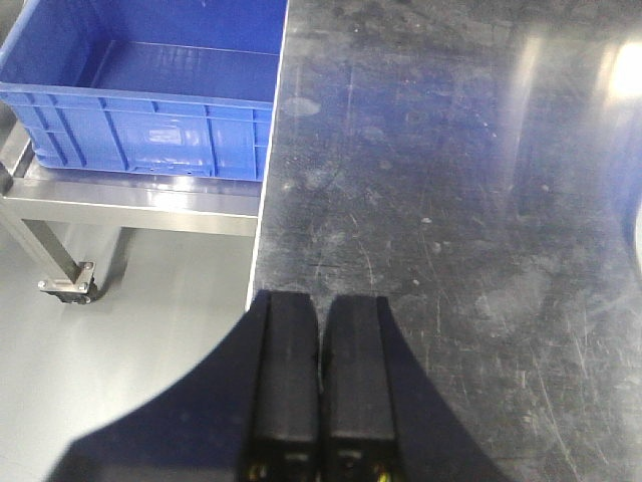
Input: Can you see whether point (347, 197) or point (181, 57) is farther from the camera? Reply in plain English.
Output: It's point (181, 57).
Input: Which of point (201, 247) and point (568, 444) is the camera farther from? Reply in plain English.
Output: Point (201, 247), I'd say.
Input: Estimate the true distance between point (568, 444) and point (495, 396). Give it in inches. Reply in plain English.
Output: Straight line: 1.4in.
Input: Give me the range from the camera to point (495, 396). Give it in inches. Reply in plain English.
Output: I'd estimate 9.2in.
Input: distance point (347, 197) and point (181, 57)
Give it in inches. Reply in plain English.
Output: 30.8in
